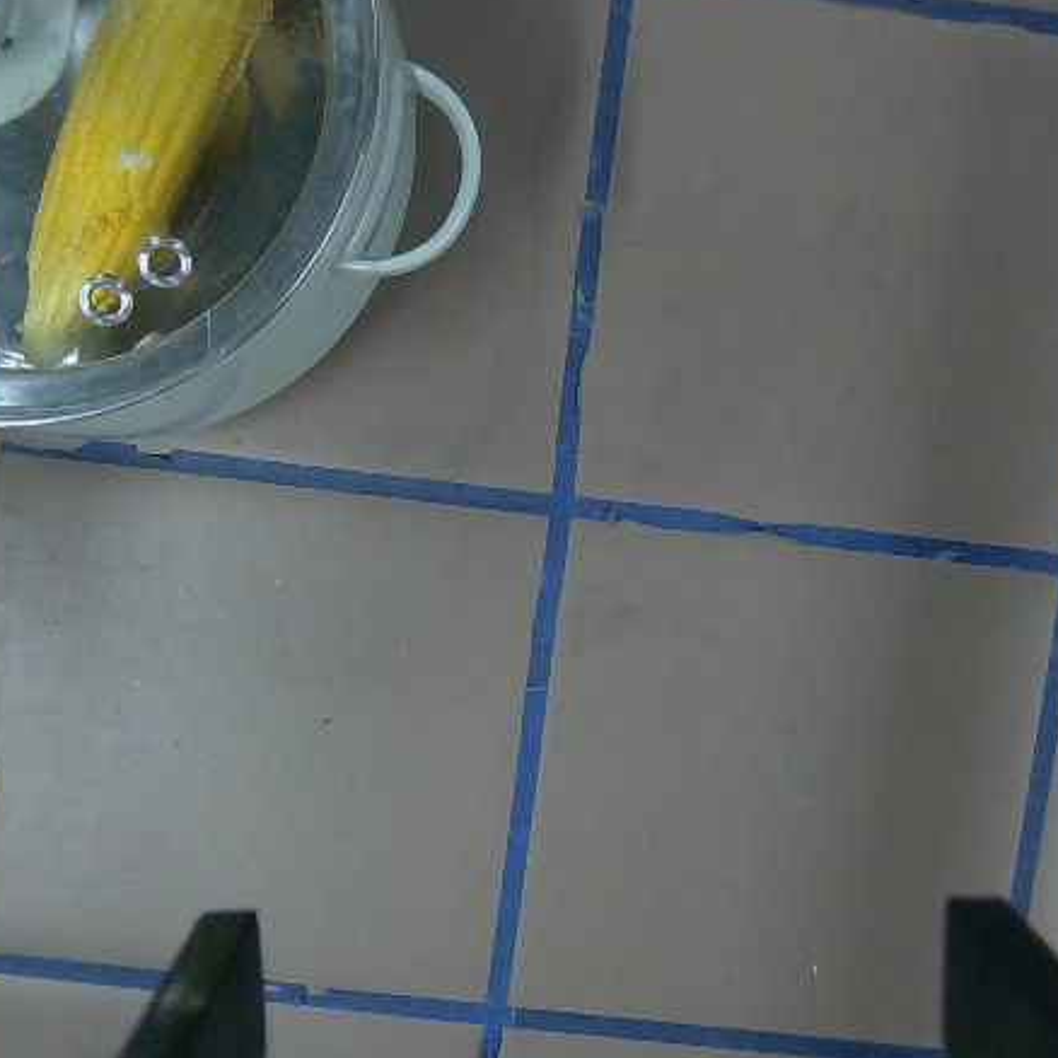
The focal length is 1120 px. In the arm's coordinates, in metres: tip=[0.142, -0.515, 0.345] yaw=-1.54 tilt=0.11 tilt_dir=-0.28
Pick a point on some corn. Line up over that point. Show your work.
Corn: pixel (160, 76)
Spot straight below the gripper: (518, 643)
Gap right in the image: about -0.122 m
Gap up in the image: about 0.215 m
Image right, in the arm's axes = (cos(yaw), sin(yaw)) = (cos(-1.54), sin(-1.54)) = (0.031, -1.000)
Image up, in the arm's axes = (-sin(yaw), cos(yaw)) = (1.000, 0.031)
Move = gap right * image right + gap up * image up = -0.122 * (0.031, -1.000) + 0.215 * (1.000, 0.031) = (0.211, 0.129) m
Target = tip + move = (0.142, -0.515) + (0.211, 0.129) = (0.353, -0.386) m
Length of the move = sqrt(0.211^2 + 0.129^2) = 0.247 m
Lined up already (within 0.02 m)? 0.247 >= 0.02, so no
